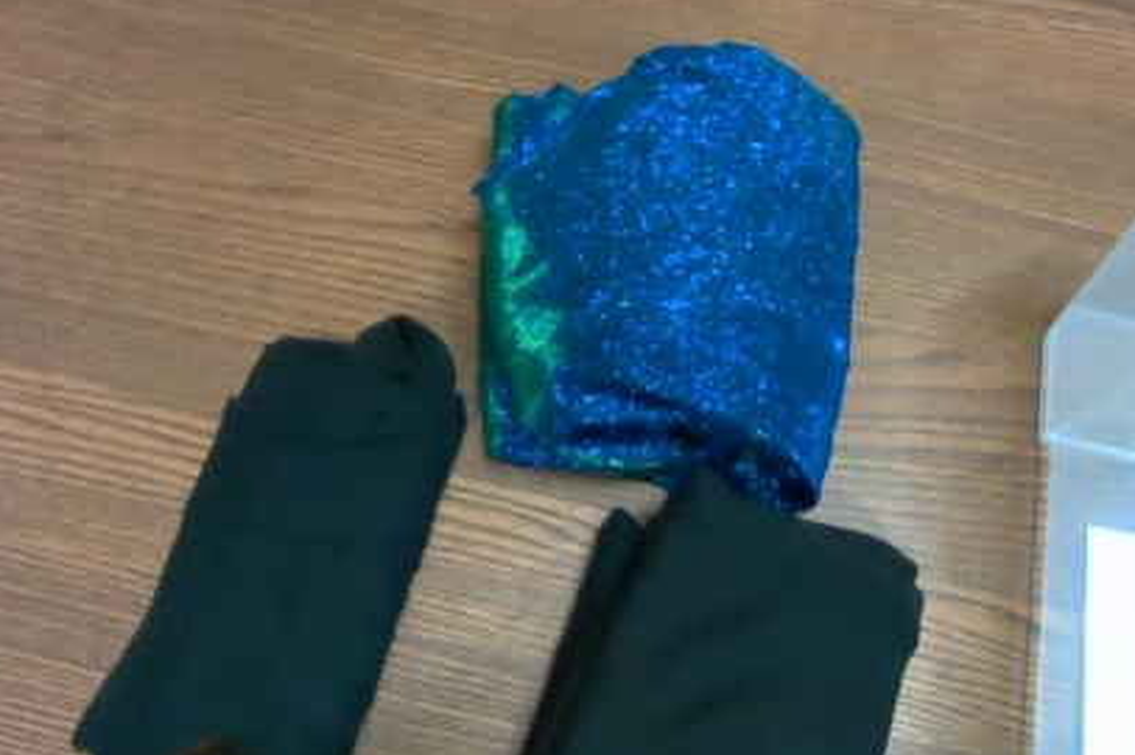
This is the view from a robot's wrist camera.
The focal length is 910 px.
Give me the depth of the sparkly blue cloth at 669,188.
About 14.9 inches

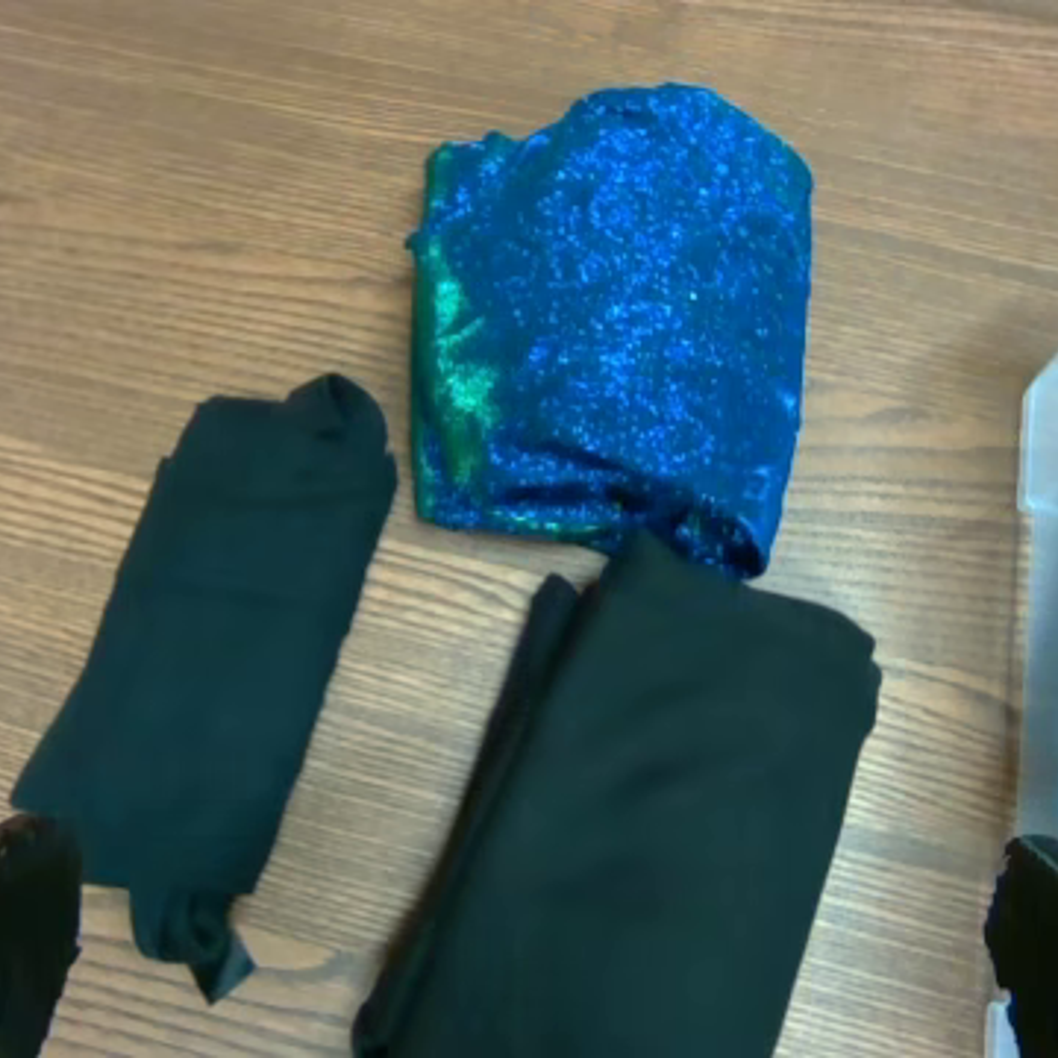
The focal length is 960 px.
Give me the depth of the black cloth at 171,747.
About 13.9 inches

